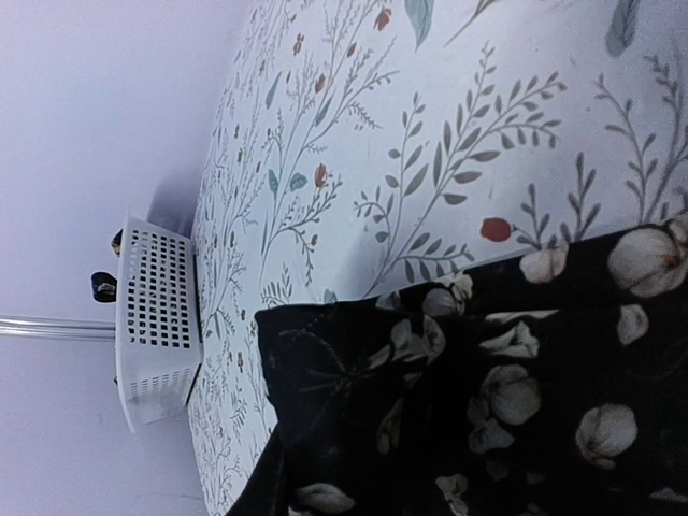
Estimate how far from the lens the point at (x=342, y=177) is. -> about 15.3 centimetres
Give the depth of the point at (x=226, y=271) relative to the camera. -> about 32.1 centimetres
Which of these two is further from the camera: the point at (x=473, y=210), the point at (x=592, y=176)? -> the point at (x=473, y=210)
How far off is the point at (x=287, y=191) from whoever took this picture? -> about 20.4 centimetres
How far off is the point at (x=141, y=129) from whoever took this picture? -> about 44.6 centimetres
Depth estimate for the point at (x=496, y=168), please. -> about 8.6 centimetres
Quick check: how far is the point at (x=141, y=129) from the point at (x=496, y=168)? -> about 50.5 centimetres
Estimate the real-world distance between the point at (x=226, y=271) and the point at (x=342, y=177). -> about 20.4 centimetres
